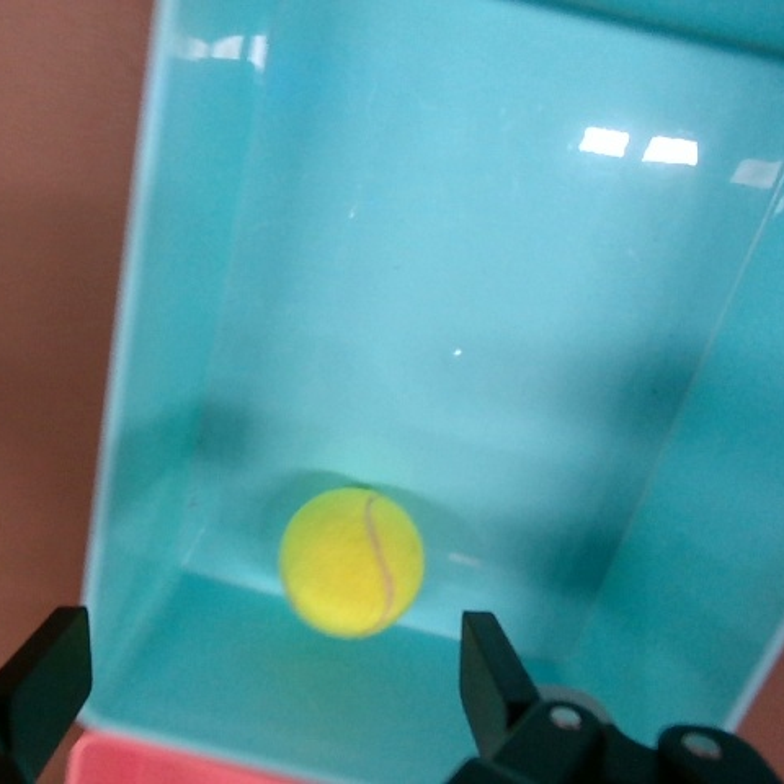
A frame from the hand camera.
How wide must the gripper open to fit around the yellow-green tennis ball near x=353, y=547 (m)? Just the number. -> 0.063
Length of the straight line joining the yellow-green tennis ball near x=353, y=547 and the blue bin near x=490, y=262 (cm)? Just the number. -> 13.8
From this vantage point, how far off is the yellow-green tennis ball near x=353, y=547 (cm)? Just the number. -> 27.0
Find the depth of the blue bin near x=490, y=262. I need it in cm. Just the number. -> 27.6
